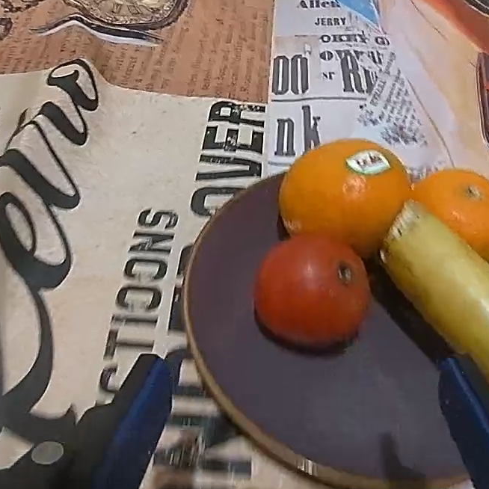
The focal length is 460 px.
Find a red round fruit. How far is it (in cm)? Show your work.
Position in the image: (312, 284)
Opposite edges: (258, 272), (366, 311)
Size in the image = sqrt((366 - 258)^2 + (311 - 272)^2) = 115 px
True size: about 4.8 cm
Depth = focal length * true size / size in the image = 460 * 4.8 / 115 = 19.2 cm
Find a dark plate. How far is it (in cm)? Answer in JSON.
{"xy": [354, 416], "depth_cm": 18.7}
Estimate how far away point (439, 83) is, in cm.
36.7
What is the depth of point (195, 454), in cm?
17.4
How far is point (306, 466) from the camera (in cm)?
15.5
